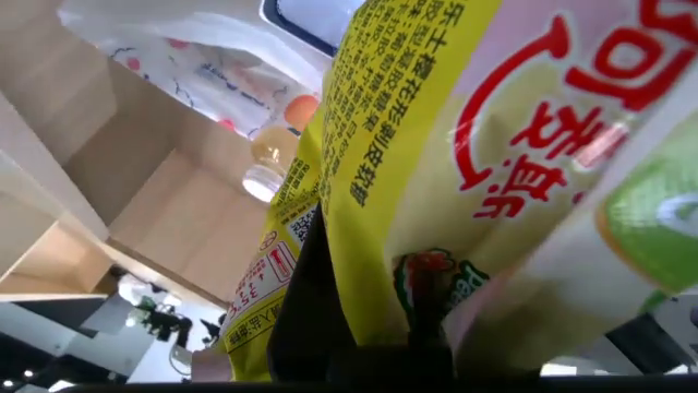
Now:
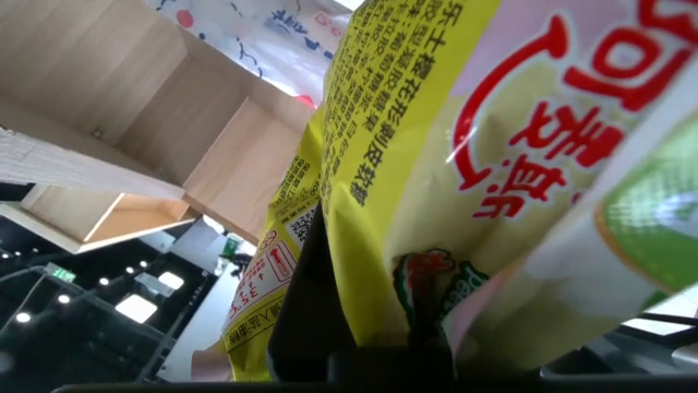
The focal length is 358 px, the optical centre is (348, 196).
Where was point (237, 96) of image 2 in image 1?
[165, 145]
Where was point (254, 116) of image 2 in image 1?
[179, 168]
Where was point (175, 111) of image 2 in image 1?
[102, 162]
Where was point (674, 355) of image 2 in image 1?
hidden
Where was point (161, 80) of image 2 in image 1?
[91, 133]
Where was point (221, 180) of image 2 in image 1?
[147, 225]
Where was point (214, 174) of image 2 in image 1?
[140, 219]
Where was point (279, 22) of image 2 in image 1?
[206, 70]
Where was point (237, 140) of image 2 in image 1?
[163, 187]
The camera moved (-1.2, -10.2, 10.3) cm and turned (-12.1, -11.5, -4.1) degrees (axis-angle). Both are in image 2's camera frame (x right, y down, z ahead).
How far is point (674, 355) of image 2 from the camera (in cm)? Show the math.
Match in image 1: hidden, so can't triangulate
Depth by eye ≈ 41.4 cm
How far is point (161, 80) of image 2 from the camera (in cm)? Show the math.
Match in image 1: (91, 133)
Lens distortion: small
Without the rotation = (91, 133) rotated by (12.1, 11.5, 4.1) degrees = (183, 48)
Disparity in y = 48 - 80 = -32 px
Pixels from centre = 48 - 196 = -148 px
Depth = (focal length * move down - pixels from centre * move ahead) / disparity = (358 * (-10.2) - (-148) * 10.3) / (-32) = (-3651.6 - (-1524.4)) / (-32) = -2127.2 / (-32) = 66.5 cm
